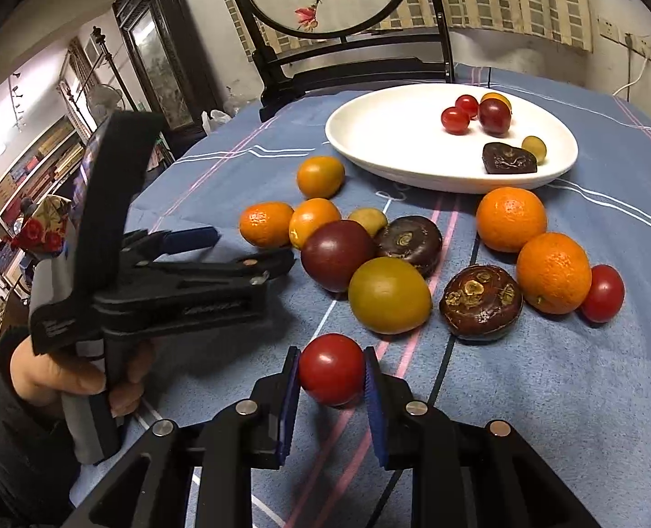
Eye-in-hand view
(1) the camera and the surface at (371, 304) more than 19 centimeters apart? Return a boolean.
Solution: False
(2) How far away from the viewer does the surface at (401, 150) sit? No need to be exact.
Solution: The camera is 25 centimeters from the surface at (401, 150).
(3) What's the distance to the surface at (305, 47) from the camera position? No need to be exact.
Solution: Roughly 98 centimeters.
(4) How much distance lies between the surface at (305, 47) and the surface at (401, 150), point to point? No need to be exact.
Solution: Around 115 centimeters, point to point.
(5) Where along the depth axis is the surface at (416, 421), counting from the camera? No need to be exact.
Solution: Approximately 7 centimeters.
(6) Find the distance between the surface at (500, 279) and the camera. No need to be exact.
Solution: The surface at (500, 279) sits about 12 centimeters away.
